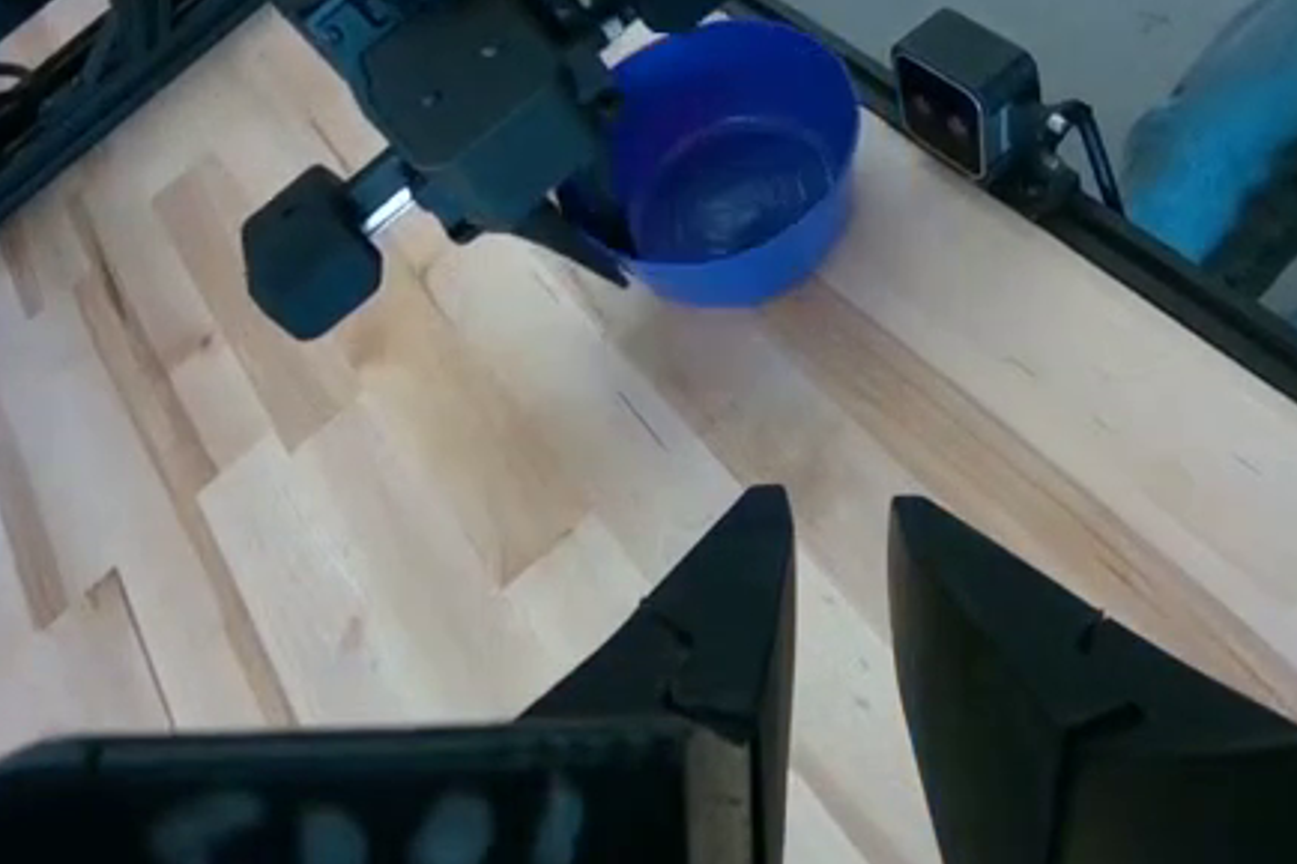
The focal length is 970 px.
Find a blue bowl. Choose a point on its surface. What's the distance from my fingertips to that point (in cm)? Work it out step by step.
Where the fingertips would meet: pixel (848, 534), depth ≈ 11.0 cm
Blue bowl: pixel (733, 133), depth ≈ 39.5 cm
Forward = object depth − fingertip depth = 39.5 − 11.0 = 28.5 cm
Right of the fingertips ≈ -2.0 cm
Down from the fingertips ≈ -11.4 cm
Total distance = √(forward² + right² + down²) = √(28.5² + (-2.0)² + (-11.4)²) = 30.8 cm
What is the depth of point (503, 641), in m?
0.339
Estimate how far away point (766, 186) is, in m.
0.387
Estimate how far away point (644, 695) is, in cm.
6.3
